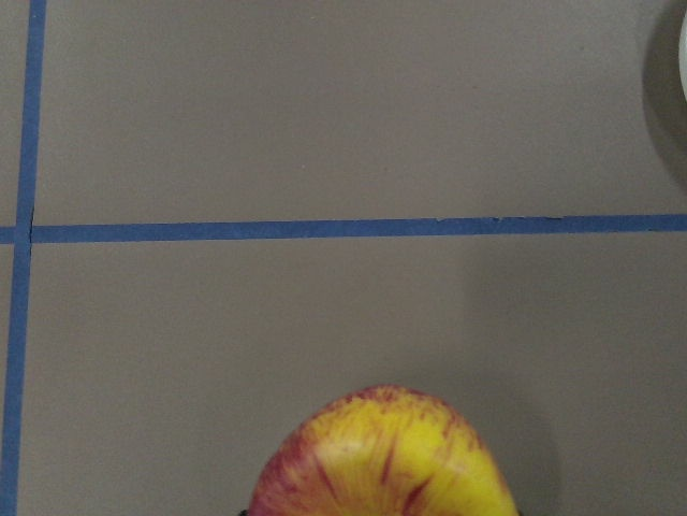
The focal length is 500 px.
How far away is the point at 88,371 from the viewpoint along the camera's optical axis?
0.276m

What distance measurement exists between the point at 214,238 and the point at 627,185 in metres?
0.238

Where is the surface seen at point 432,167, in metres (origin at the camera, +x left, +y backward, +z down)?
(-0.051, -0.287, -0.053)

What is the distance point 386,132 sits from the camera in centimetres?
29.0

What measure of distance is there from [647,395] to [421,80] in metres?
0.217

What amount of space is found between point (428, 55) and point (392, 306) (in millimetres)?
150

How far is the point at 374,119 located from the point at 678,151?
0.177 m

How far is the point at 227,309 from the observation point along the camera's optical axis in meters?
0.279

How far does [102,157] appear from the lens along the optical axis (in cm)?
29.0

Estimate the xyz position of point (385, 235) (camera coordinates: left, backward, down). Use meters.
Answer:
(-0.024, -0.283, -0.014)

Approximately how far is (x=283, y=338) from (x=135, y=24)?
0.207 metres

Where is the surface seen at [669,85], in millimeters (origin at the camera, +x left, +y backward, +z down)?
(-191, -291, -103)

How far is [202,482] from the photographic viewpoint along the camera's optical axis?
26.9 centimetres

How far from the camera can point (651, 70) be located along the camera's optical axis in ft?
0.959

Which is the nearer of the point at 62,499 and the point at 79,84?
the point at 62,499

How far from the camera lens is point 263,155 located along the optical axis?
0.289m

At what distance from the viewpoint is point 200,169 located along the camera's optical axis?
28.8cm

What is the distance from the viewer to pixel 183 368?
0.905 ft

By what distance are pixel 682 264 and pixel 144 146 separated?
0.314m
